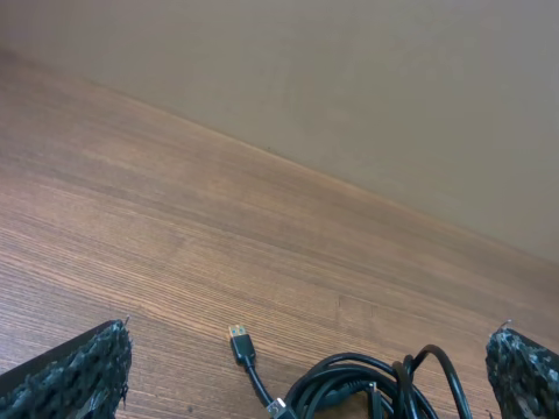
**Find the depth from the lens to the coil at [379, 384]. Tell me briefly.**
The depth is 26.3 cm.

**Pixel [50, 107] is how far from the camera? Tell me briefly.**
That's 50.0 cm.

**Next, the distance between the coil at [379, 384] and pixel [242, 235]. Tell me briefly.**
20.8 cm or so.

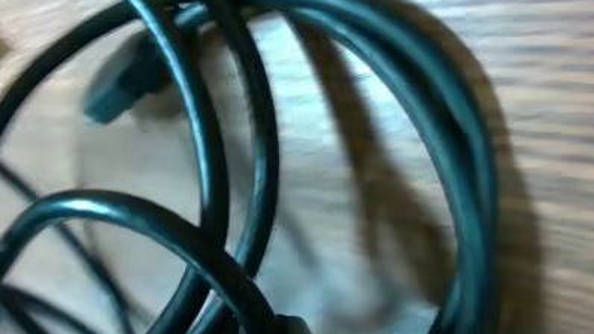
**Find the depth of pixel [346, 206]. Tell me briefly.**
The depth is 10.8 cm.

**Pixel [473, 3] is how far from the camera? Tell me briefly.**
That's 8.4 cm.

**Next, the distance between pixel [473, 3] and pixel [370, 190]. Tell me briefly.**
4.1 cm or so.

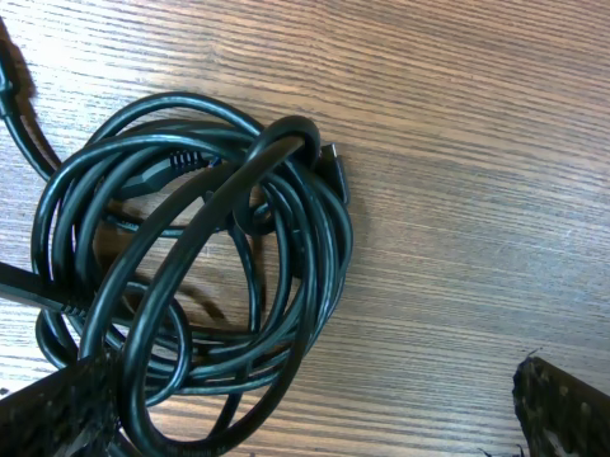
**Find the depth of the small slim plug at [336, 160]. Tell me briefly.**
The depth is 17.4 cm.

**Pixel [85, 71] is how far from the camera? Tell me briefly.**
That's 17.0 cm.

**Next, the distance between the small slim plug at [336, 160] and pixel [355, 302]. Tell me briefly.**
6.8 cm or so.

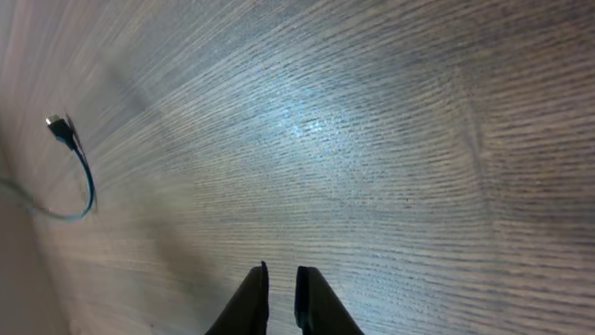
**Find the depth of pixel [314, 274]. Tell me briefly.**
The depth is 8.5 cm.

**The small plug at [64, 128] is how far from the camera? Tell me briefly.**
That's 41.1 cm.

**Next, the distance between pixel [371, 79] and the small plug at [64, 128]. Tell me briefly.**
43.6 cm or so.

